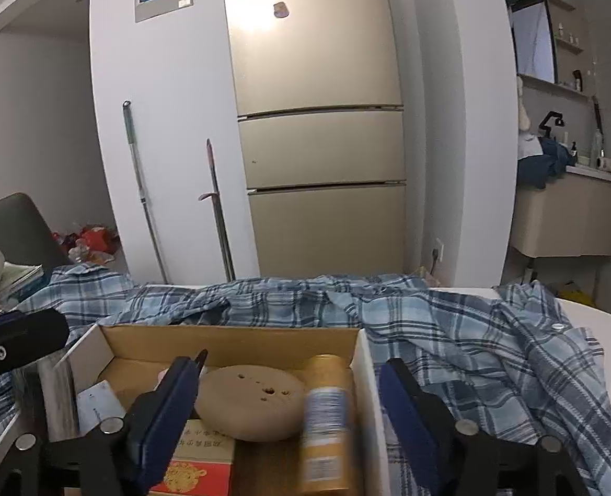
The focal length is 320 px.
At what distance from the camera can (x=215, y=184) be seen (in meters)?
1.236

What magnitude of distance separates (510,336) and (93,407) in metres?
0.325

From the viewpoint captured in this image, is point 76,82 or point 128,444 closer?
point 128,444

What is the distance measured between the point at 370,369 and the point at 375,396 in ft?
0.078

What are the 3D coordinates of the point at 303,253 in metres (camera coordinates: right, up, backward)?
(-0.005, -0.019, -1.114)

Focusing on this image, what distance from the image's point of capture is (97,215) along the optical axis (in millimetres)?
2849

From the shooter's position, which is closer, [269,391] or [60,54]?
[269,391]

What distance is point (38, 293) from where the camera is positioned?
1.010ft

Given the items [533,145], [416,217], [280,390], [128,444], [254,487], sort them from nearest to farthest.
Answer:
[128,444] < [254,487] < [280,390] < [533,145] < [416,217]

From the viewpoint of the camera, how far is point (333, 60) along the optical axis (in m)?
0.868

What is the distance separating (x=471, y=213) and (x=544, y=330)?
3.323 feet

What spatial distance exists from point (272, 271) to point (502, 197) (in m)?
0.931

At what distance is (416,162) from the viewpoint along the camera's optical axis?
1485 millimetres

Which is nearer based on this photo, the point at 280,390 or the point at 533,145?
the point at 280,390

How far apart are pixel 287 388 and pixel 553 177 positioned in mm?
1325

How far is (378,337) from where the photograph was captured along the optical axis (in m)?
0.280

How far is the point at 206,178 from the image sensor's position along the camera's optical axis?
1.525 meters

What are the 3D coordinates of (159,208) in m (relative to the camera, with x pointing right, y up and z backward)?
(-0.774, 0.227, -1.589)

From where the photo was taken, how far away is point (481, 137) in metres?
0.995

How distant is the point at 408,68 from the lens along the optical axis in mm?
1310

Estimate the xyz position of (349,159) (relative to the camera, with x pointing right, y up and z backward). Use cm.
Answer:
(14.2, 28.1, -98.7)

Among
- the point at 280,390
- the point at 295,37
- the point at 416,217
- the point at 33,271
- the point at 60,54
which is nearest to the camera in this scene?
the point at 280,390

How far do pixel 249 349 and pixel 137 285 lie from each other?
0.240m
